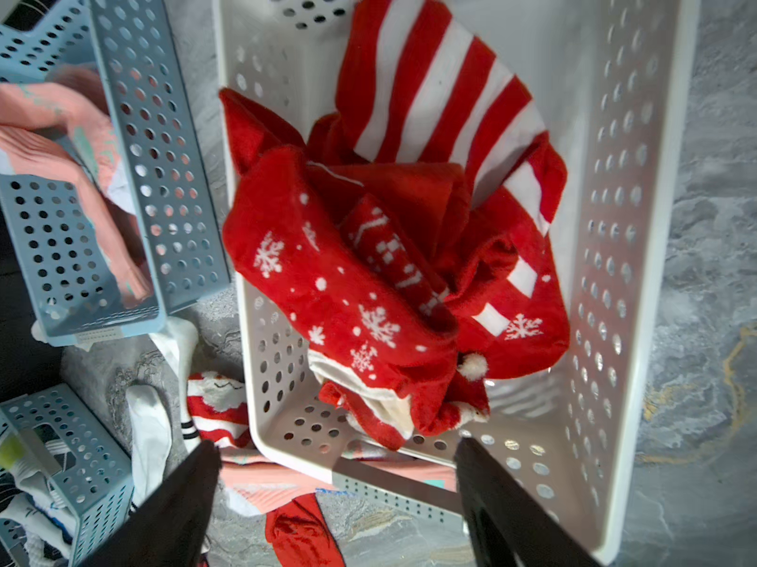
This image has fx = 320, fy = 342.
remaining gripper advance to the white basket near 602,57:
13.4 cm.
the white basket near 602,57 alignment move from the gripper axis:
Right 13.5 cm / up 11.0 cm.
